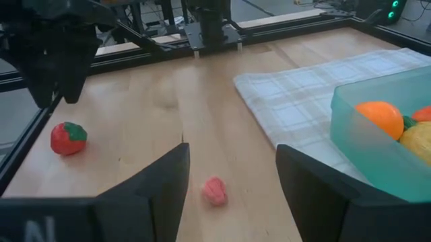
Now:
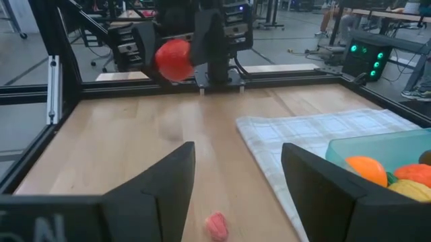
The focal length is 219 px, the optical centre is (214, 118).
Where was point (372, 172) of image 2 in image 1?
[386, 118]
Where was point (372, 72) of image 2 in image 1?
[390, 14]
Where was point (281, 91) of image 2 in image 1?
[283, 43]
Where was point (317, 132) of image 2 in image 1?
[324, 82]
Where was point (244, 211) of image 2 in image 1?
[244, 173]
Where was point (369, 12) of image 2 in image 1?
out of view
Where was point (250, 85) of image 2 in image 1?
[248, 40]
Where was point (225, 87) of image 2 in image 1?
[221, 46]
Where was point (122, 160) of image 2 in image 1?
[116, 134]
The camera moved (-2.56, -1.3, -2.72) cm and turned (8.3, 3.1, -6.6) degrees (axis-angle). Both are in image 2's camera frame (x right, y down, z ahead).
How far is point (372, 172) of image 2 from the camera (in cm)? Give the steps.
Match in image 1: (386, 118)
Lens distortion: small
Corrected for the turn = (386, 118) rotated by (-8.3, -3.1, 6.6) degrees = (367, 168)
Parallax in x = 367 − 372 = -5 px, too small to triangulate
Estimated depth ≈ 26.2 cm
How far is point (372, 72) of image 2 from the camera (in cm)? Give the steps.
Match in image 1: (390, 14)
Lens distortion: small
Corrected for the turn = (390, 14) rotated by (-8.3, -3.1, 6.6) degrees = (372, 72)
Parallax in x = 372 − 372 = 0 px, too small to triangulate
Estimated depth ≈ 292.6 cm
